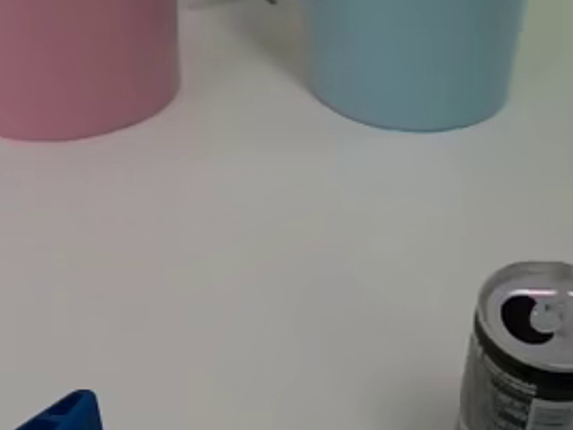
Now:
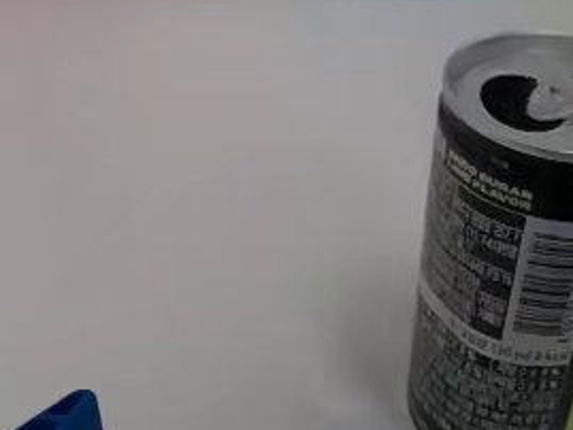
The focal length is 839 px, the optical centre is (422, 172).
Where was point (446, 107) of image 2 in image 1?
[480, 326]
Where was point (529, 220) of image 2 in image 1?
[534, 400]
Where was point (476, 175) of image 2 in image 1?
[501, 373]
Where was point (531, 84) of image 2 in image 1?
[532, 302]
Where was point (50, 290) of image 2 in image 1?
[186, 415]
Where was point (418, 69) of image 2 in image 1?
[433, 203]
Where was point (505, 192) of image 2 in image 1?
[520, 385]
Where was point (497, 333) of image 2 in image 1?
out of view
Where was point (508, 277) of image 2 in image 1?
out of view
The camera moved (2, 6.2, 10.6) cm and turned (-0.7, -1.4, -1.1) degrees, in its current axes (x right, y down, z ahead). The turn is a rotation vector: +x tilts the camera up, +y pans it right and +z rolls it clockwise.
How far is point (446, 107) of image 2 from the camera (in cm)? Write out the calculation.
Match in image 1: (480, 326)
Lens distortion: small
Corrected for the turn = (480, 326) rotated by (0.7, 1.4, 1.1) degrees = (498, 317)
Parallax in y = 317 − 107 = 210 px
Pixels from centre = 317 − 172 = 145 px
Depth = (focal length × move down − pixels from centre × move ahead) ÷ parallax = (839 × 6.2 − 145 × 10.6) ÷ 210 = (5201.8 − 1537) ÷ 210 = 3664.8 ÷ 210 = 17.5 cm
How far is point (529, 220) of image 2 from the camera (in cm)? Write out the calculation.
Match in image 1: (534, 400)
Lens distortion: small
Corrected for the turn = (534, 400) rotated by (0.7, 1.4, 1.1) degrees = (550, 392)
Parallax in y = 392 − 220 = 172 px
Pixels from centre = 392 − 172 = 220 px
Depth = (focal length × move down − pixels from centre × move ahead) ÷ parallax = (839 × 6.2 − 220 × 10.6) ÷ 172 = (5201.8 − 2332) ÷ 172 = 2869.8 ÷ 172 = 16.7 cm
